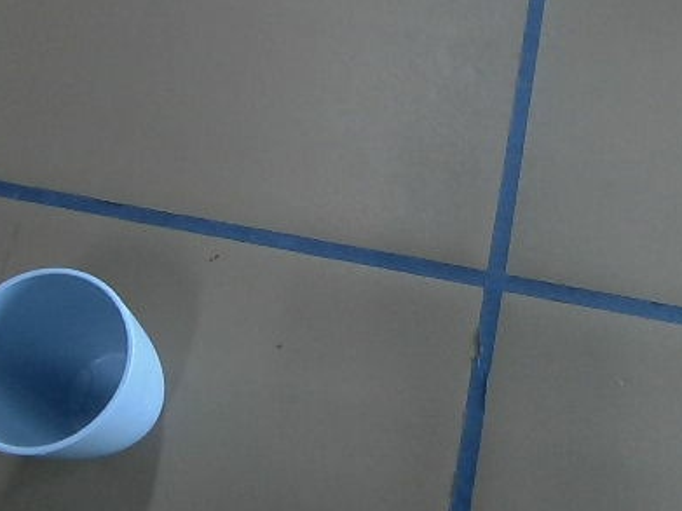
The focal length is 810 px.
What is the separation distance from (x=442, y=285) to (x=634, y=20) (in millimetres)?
218

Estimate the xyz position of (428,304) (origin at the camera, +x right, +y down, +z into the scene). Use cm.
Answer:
(4.8, 2.7, 44.9)

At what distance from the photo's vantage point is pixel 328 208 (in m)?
0.471

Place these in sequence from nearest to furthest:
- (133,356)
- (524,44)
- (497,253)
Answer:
(133,356) < (497,253) < (524,44)

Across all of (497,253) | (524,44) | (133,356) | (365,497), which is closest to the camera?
(133,356)

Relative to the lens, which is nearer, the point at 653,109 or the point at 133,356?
the point at 133,356

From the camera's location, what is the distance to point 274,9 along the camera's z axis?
1.707ft

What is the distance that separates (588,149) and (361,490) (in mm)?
235

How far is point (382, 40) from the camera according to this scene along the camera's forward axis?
50.9 centimetres

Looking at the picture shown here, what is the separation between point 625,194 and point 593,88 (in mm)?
72

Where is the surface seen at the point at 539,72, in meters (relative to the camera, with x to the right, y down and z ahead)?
(0.124, -0.114, 0.495)

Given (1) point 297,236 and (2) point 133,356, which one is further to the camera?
(1) point 297,236

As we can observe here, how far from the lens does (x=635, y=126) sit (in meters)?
0.480

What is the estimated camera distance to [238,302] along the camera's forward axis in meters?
0.455

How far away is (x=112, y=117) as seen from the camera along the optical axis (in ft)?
1.634

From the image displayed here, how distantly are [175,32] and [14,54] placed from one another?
10.5 cm

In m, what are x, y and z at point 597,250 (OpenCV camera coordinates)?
(0.144, -0.003, 0.455)

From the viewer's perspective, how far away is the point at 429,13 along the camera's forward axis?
0.513 m

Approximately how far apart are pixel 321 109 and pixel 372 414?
18.7cm

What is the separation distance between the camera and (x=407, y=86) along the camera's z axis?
0.496 m

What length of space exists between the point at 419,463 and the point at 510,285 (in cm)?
10.8

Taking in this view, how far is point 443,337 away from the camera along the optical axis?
0.443 m
